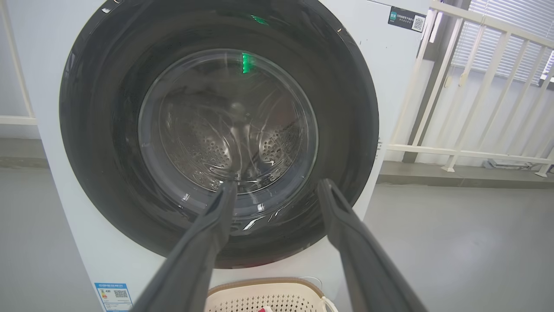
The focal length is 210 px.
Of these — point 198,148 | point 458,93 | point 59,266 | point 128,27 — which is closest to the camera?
point 128,27

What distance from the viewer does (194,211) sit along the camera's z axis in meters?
0.418

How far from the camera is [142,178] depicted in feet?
1.197

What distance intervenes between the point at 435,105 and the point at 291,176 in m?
1.594

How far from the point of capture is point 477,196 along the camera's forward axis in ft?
4.750

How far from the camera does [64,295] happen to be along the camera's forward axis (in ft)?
1.794

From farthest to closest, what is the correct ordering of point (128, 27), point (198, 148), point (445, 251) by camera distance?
point (445, 251), point (198, 148), point (128, 27)

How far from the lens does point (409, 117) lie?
5.073 ft

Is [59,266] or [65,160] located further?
[59,266]

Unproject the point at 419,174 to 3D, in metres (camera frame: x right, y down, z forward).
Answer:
(1.026, 0.051, 1.524)

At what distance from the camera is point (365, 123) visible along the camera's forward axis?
1.140ft

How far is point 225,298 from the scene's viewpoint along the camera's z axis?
19.42 inches

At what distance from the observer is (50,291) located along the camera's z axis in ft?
1.804

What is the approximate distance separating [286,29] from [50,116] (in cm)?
38.8

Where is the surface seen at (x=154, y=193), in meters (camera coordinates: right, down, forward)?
(-0.226, 0.046, 0.377)

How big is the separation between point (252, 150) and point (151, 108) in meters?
0.190

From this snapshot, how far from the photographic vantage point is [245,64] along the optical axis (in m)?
0.326

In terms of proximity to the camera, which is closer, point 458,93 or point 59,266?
point 59,266

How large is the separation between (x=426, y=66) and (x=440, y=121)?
42.7 cm

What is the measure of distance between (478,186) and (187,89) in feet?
6.951

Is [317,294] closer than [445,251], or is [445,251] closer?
[317,294]

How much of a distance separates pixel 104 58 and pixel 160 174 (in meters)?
0.206

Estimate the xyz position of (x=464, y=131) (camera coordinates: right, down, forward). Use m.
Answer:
(1.401, -0.276, 1.548)
